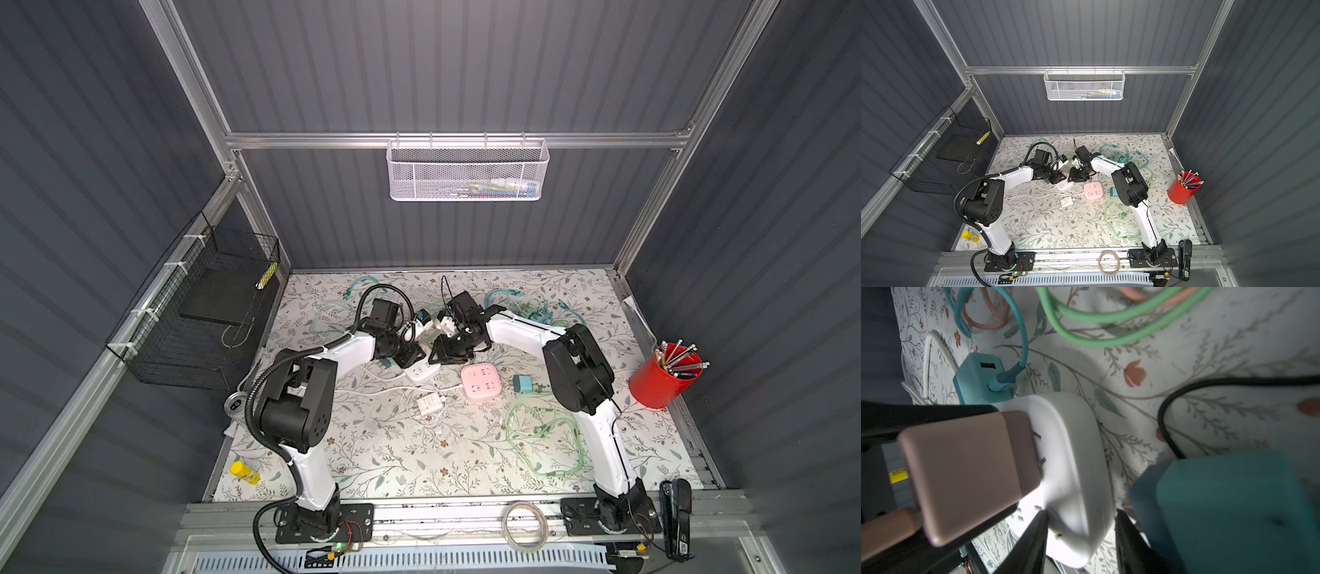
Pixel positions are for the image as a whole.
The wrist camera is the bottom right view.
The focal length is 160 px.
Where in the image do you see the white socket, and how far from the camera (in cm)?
[1074,448], 7.7 cm

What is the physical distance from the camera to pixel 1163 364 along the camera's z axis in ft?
0.235

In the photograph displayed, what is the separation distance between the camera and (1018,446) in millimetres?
78

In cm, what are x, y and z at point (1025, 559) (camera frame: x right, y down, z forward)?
(-2.1, 4.7, 6.1)

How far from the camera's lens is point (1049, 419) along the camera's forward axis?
3.12 inches

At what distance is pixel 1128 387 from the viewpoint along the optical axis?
8.3 centimetres

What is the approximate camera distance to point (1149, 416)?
0.079 m

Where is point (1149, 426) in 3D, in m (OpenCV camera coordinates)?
(0.034, 0.000, 0.081)

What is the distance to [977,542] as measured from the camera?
32.1cm

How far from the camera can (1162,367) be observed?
7.2cm

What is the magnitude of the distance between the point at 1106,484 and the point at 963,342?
20.6cm

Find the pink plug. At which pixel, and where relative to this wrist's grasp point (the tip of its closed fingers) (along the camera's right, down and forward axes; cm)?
(967, 471), offset (-4.2, -3.5, -3.4)

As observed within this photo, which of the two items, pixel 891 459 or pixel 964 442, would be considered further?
pixel 891 459

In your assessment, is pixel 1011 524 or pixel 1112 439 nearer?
pixel 1112 439

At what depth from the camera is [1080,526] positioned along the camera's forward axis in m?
0.081

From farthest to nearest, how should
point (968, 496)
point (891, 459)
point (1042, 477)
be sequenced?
1. point (891, 459)
2. point (1042, 477)
3. point (968, 496)

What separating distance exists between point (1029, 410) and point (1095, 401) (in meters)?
0.038

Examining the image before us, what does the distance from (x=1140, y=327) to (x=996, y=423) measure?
0.077 meters
